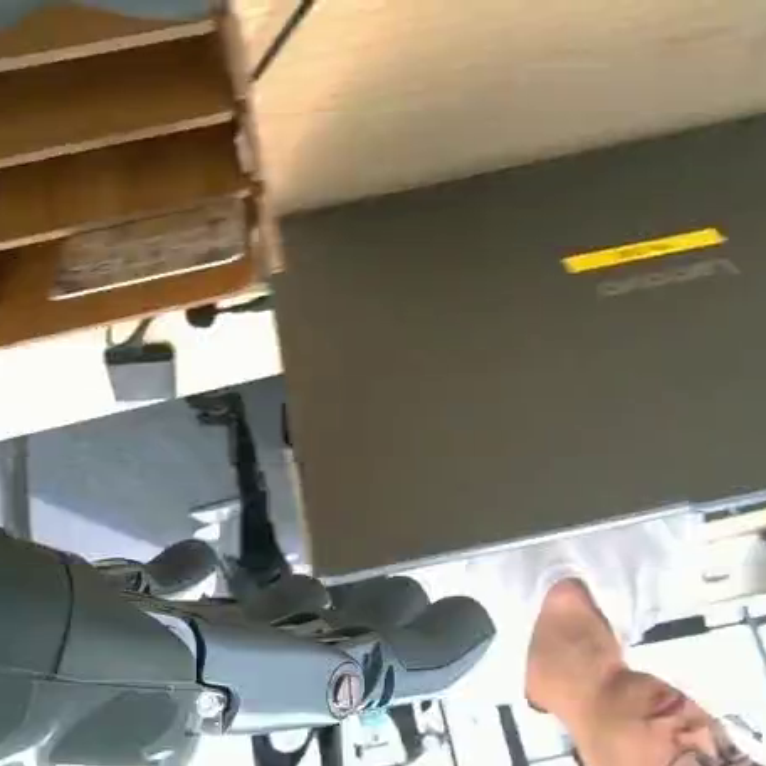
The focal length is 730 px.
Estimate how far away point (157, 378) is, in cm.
56.3
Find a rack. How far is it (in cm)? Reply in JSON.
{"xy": [24, 153], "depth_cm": 20.9}
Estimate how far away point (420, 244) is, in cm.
38.0
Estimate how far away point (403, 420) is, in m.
0.293
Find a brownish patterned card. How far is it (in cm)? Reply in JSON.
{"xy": [152, 247], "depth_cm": 21.2}
